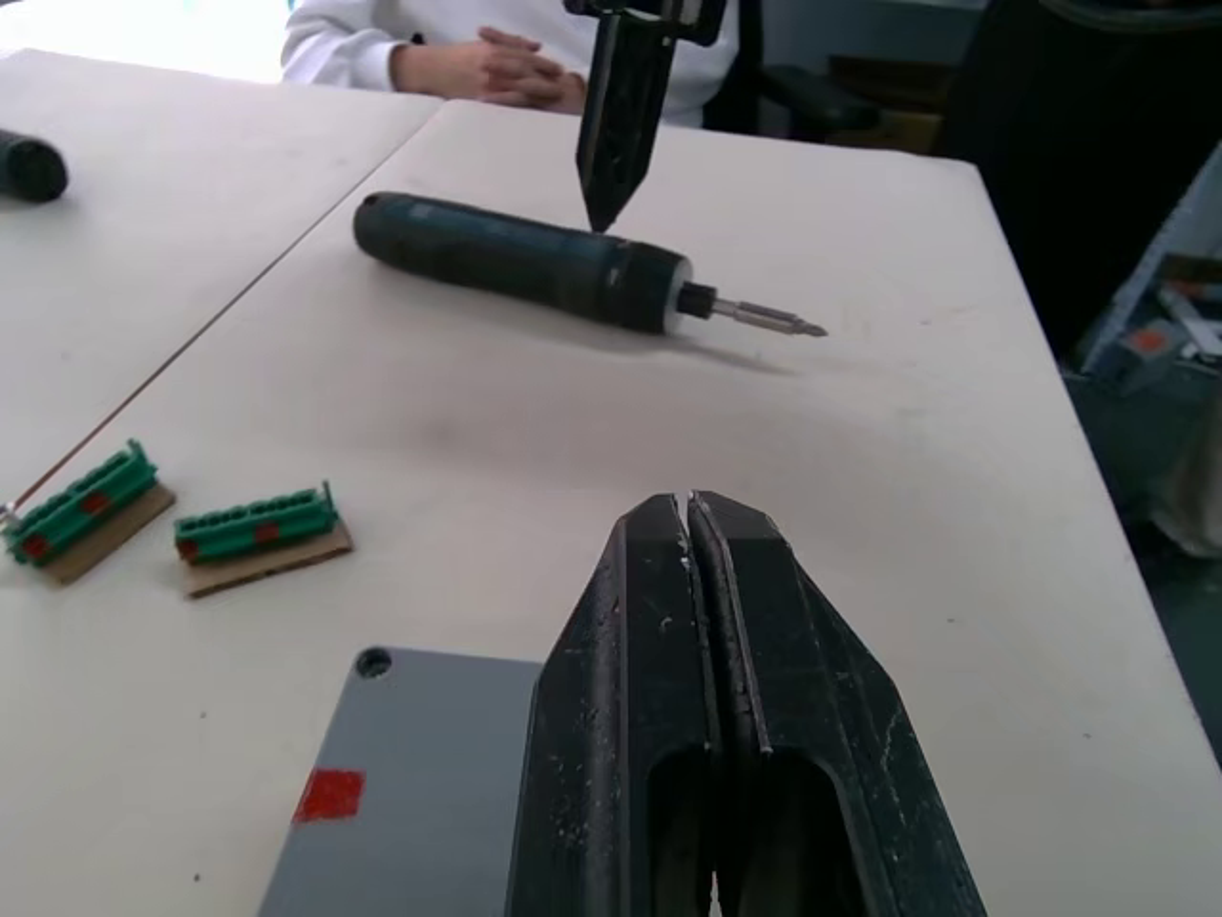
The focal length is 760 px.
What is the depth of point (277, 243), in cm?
40.9
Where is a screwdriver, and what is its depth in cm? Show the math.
Pixel: (604, 277)
Edges: (353, 219), (824, 330)
Span in the image = sqrt((824 - 353)^2 + (330 - 219)^2) = 484 px
Real span: about 23.8 cm
Depth = focal length * real span / span in the image = 760 * 23.8 / 484 = 37.4 cm
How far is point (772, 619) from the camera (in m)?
0.067
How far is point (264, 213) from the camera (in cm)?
43.5
